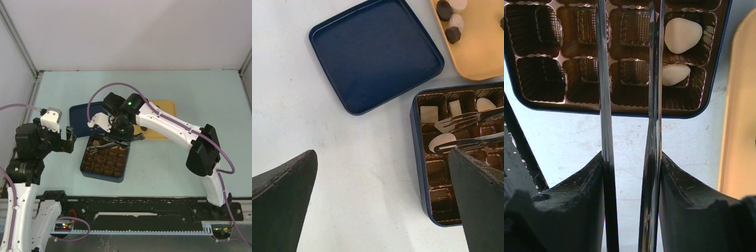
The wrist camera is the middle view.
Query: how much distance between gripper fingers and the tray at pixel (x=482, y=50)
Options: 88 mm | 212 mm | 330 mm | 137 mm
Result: 330 mm
